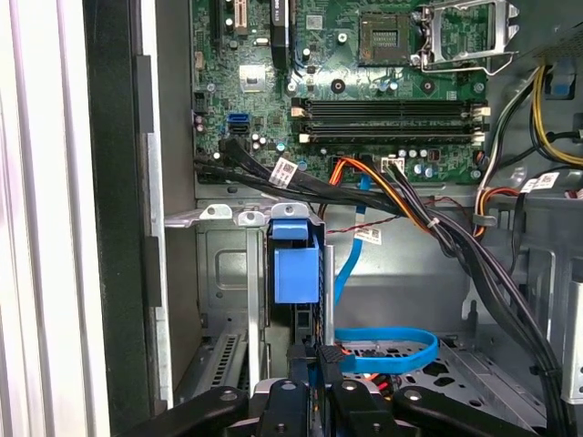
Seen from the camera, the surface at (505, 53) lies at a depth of 0.275 m.
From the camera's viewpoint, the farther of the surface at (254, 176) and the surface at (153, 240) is the surface at (254, 176).
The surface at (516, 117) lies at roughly 0.313 m from the camera.
